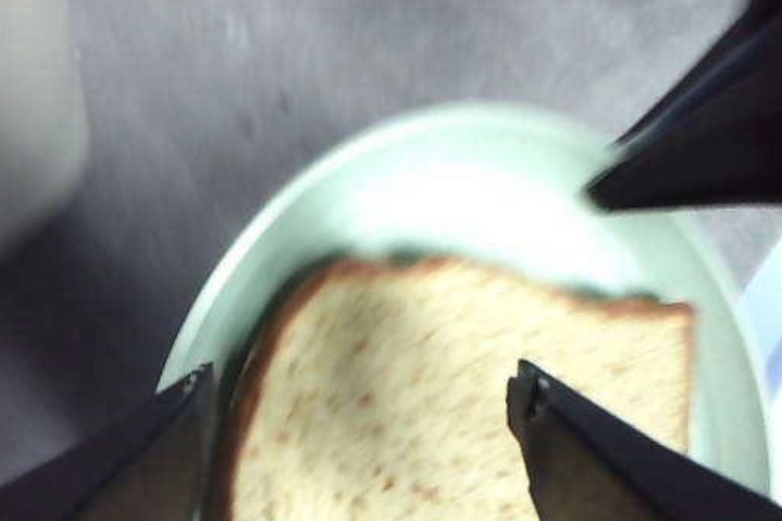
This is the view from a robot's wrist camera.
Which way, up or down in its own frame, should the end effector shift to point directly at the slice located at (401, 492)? down
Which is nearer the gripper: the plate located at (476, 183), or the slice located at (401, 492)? the slice
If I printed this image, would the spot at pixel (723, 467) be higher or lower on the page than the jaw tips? lower
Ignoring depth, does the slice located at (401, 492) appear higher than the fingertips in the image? no
